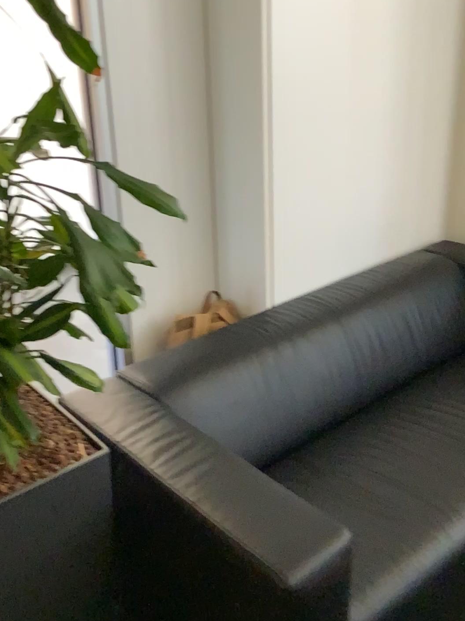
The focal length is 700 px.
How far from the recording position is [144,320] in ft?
7.77

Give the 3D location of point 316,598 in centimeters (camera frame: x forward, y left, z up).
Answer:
(136, -16, -54)

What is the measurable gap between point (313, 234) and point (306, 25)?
70 cm

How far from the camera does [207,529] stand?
55.5 inches

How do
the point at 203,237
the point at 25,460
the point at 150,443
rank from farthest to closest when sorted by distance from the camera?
the point at 203,237, the point at 150,443, the point at 25,460

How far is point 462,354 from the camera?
2512 millimetres

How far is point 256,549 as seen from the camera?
133cm

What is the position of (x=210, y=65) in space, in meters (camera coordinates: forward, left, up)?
(2.17, 0.07, 0.77)

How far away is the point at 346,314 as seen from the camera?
2309 millimetres

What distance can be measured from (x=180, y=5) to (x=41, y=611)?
1.67m

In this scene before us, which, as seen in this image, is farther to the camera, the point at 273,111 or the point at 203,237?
the point at 203,237

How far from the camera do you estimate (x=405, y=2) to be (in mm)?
2425

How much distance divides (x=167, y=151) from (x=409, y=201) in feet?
3.59

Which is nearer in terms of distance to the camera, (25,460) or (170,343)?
(25,460)

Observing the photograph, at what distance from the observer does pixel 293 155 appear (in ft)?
7.37

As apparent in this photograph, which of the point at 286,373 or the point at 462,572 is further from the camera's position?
the point at 286,373

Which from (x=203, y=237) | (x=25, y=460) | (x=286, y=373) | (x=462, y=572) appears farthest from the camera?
(x=203, y=237)

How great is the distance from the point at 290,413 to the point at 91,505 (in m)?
0.75

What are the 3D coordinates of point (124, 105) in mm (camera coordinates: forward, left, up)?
(2031, 318, 602)

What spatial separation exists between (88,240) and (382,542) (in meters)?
0.98

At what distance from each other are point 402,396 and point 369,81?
42.8 inches

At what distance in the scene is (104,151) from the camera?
2.02 m

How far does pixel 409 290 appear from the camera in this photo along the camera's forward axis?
2486mm
